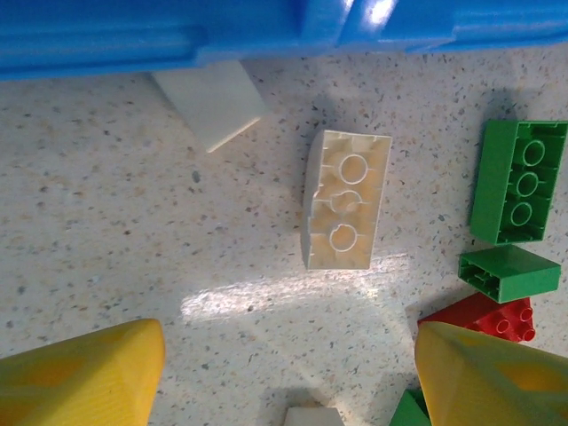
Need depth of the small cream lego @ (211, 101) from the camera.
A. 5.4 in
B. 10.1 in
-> A
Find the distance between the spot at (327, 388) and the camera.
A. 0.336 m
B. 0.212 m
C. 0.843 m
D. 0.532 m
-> B
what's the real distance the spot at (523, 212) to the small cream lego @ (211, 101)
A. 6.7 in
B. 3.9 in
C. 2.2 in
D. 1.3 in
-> A
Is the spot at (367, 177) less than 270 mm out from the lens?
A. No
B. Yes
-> B
